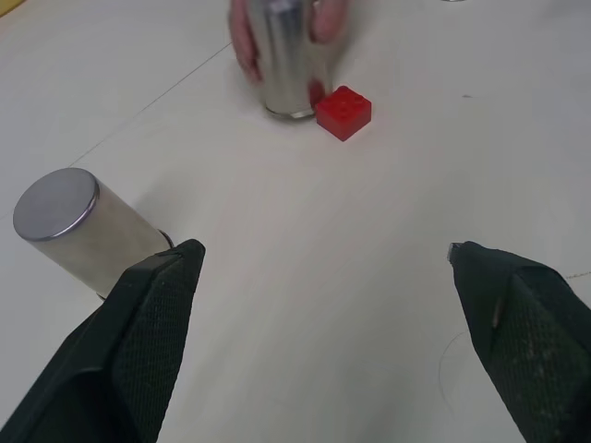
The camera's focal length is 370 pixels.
How far does the surface at (180, 249) lie from the point of view of this shot?
A. 0.9 cm
B. 9.3 cm
C. 2.0 cm
D. 4.3 cm
B. 9.3 cm
How far does the surface at (132, 113) sit from the surface at (180, 249)?
A. 18.6 cm
B. 29.5 cm
B. 29.5 cm
Quick one: the surface at (132, 113) or the surface at (282, 397), which is farther out from the camera?
A. the surface at (132, 113)
B. the surface at (282, 397)
A. the surface at (132, 113)
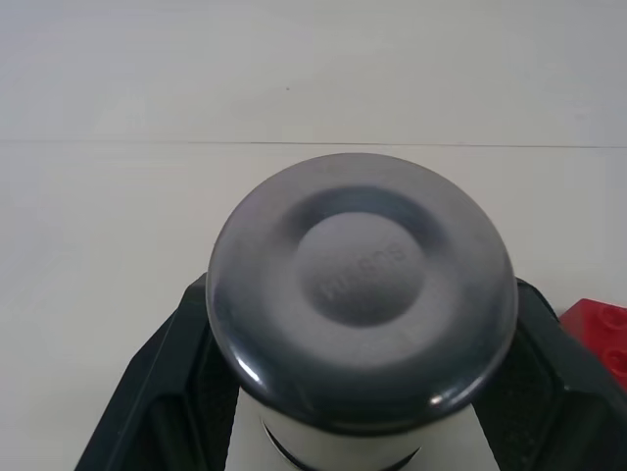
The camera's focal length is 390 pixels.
How far does the surface at (486, 406) lie from the point of view of this shot?
A. 7.6 cm
B. 4.2 cm
A. 7.6 cm
How far does the surface at (438, 245) sit from the surface at (610, 313)?
A. 9.3 cm
B. 24.0 cm
C. 14.9 cm
D. 5.8 cm
A. 9.3 cm
Quick one: the surface at (438, 245) or the surface at (610, 313), which is farther out from the camera?
A. the surface at (438, 245)
B. the surface at (610, 313)
B. the surface at (610, 313)
